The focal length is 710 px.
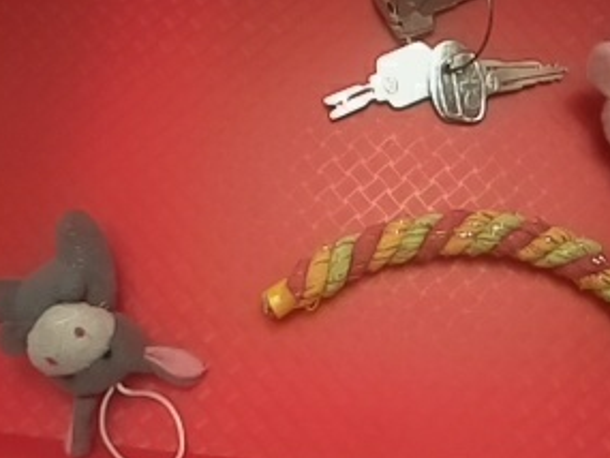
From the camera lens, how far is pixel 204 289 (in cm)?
29.2

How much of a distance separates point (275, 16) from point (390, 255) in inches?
4.63

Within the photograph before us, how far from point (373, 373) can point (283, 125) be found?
0.11m

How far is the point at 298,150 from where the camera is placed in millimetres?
302

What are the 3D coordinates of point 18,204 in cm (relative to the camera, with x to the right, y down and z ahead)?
(-12.2, -1.1, 30.6)

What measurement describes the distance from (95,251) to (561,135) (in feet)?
0.65

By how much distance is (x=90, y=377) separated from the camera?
10.69 inches

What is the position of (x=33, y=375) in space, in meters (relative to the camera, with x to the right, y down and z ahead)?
(-0.112, 0.059, 0.289)

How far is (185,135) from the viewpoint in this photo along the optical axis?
0.31 metres

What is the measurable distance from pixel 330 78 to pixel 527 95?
83 millimetres

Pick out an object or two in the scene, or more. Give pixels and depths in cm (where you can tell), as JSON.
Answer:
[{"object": "multicolored rope", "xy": [555, 249]}, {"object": "red tray", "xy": [170, 48], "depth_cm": 31.6}, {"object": "grey plush animal", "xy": [75, 328], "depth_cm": 26.8}]

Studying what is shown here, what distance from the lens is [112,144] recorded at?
30.9 centimetres

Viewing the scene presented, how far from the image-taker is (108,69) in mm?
316

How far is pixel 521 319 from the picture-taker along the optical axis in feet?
0.92

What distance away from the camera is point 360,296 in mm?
287
